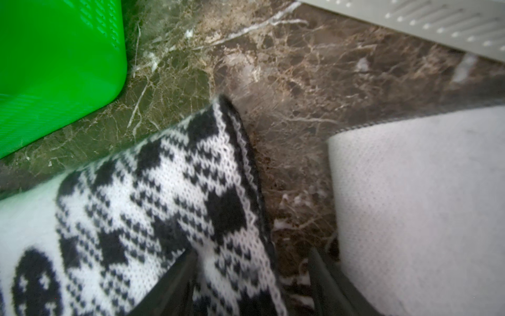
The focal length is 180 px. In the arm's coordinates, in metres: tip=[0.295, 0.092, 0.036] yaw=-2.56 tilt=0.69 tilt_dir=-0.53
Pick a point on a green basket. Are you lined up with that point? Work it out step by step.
Green basket: at (64, 54)
Spot straight below the gripper: (251, 259)
Gap right in the image: about -0.126 m
Gap up in the image: about 0.120 m
Image right, in the arm's axes = (cos(yaw), sin(yaw)) = (cos(-2.56), sin(-2.56)) = (-0.836, -0.549)
Image up, in the arm's axes = (-sin(yaw), cos(yaw)) = (0.549, -0.836)
Move = gap right * image right + gap up * image up = -0.126 * (-0.836, -0.549) + 0.120 * (0.549, -0.836) = (0.171, -0.031) m
Target = tip + move = (0.295, 0.092) + (0.171, -0.031) = (0.466, 0.061) m
Distance to move = sqrt(0.171^2 + (-0.031)^2) = 0.174 m
Lined up (within 0.02 m)? 0.174 >= 0.02, so no
